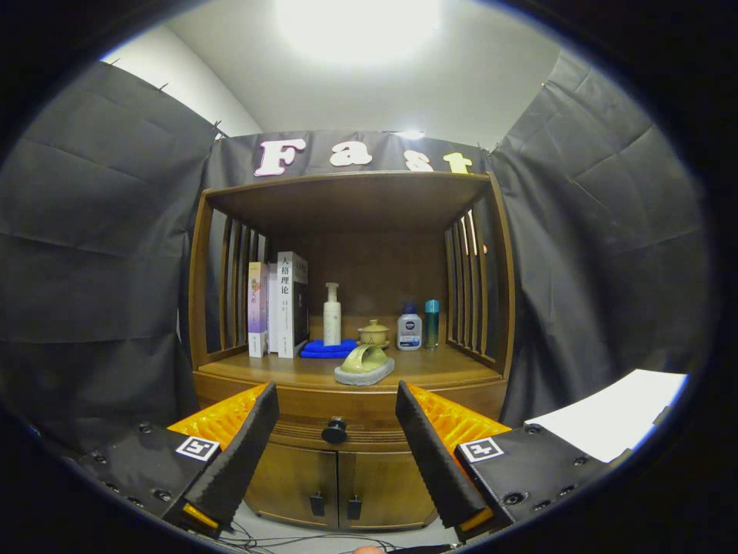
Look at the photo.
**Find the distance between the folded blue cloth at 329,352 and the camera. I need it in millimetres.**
around 537 mm

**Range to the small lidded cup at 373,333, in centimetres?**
around 60.8 cm

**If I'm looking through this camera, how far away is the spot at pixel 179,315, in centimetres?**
around 85.4 cm

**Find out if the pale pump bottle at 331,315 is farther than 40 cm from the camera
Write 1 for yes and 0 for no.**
1

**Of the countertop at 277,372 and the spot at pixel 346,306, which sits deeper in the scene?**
the spot at pixel 346,306

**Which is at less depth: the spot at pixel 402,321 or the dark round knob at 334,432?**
the dark round knob at 334,432

